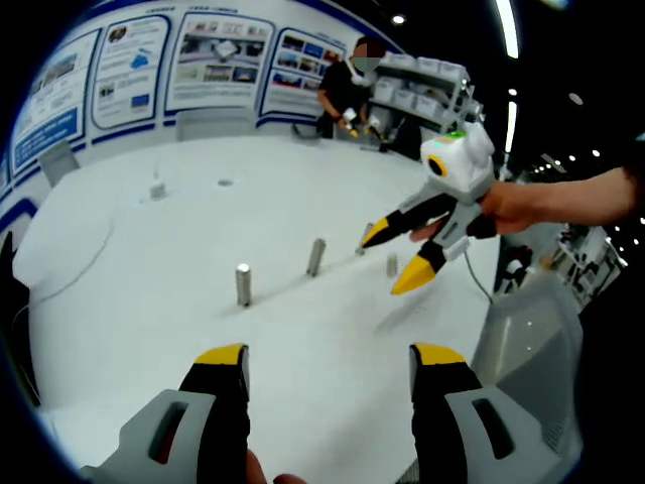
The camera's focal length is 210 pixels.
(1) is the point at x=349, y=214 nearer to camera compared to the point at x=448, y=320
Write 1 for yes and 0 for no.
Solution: 0
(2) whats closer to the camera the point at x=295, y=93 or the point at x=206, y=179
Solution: point at x=206, y=179
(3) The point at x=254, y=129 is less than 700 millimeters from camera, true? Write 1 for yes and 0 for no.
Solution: 0
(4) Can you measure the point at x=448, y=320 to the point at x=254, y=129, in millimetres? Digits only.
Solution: 1170
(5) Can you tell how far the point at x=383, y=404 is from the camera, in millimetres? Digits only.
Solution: 170
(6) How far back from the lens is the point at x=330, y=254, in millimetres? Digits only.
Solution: 345
